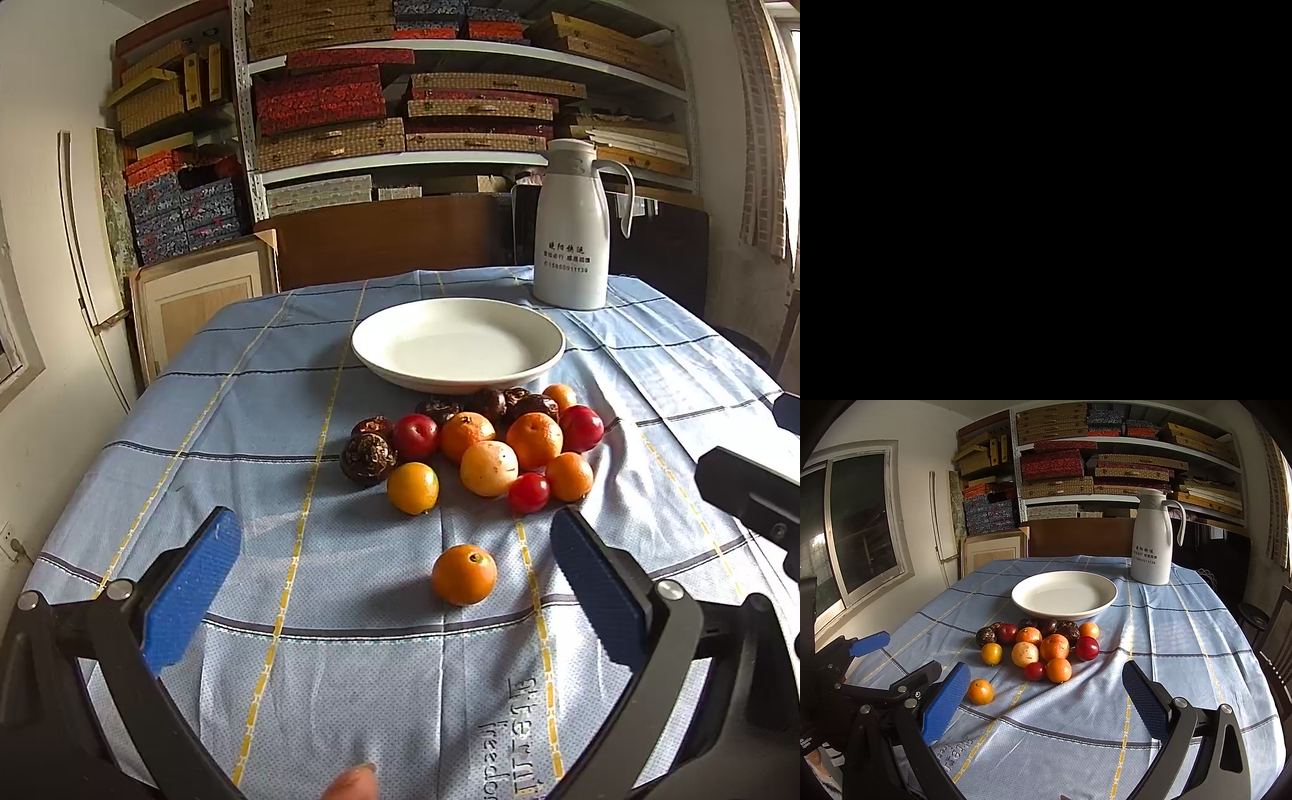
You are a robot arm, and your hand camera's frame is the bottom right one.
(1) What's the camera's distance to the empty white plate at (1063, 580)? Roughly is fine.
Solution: That's 56 centimeters.
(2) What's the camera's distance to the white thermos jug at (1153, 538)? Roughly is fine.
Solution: That's 47 centimeters.
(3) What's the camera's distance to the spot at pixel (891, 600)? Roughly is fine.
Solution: That's 98 centimeters.
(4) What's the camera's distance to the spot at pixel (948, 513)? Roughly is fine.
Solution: That's 135 centimeters.
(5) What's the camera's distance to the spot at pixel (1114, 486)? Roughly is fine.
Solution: That's 107 centimeters.
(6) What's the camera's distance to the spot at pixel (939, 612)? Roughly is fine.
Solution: That's 49 centimeters.
